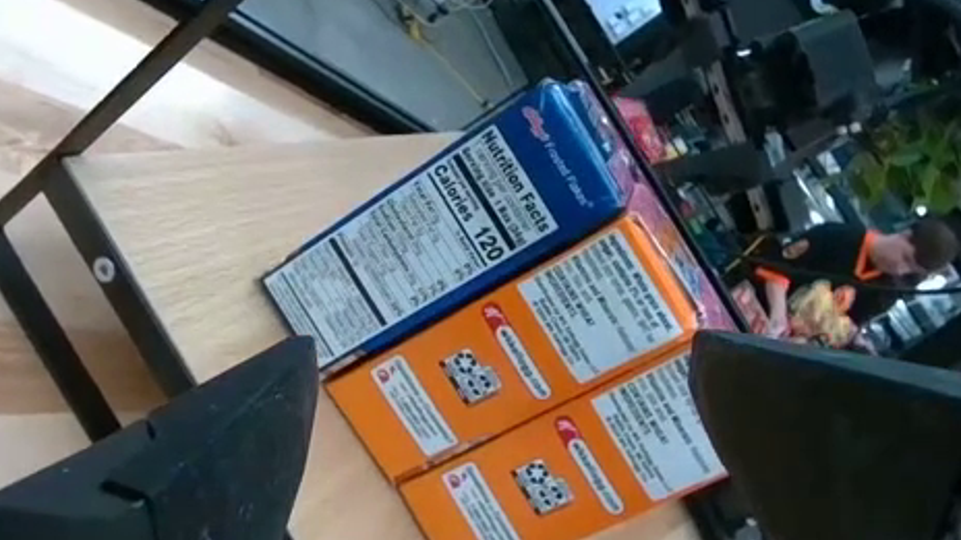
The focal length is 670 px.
Hey, is the light plywood shelf board at 208,212 within 30 cm of your fingertips right now? Yes or no?
Answer:
Yes
Quick one: gripper-relative move to the blue cereal box at 520,189, all three components in centimeters?
Answer:
The move is 1 cm right, 1 cm up and 9 cm forward.
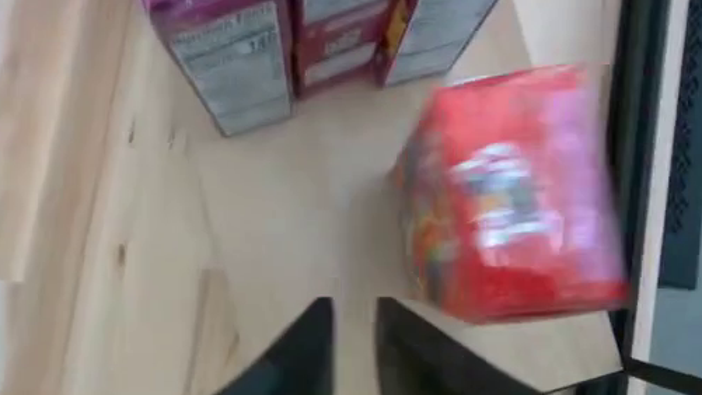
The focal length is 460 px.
Hey, is the Raisin Bran box at 342,13 within 6 cm of your fingertips right now? Yes or no?
Answer:
No
Quick one: gripper-relative move to the pink box at 220,23, all three components in centimeters?
Answer:
The move is 4 cm left, 7 cm up and 6 cm forward.
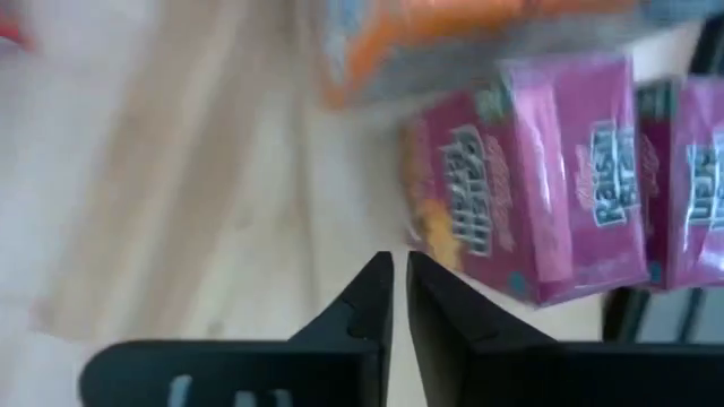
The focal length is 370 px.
Hey, is the Raisin Bran box at 522,164 within 11 cm of your fingertips right now? Yes or no?
Answer:
Yes
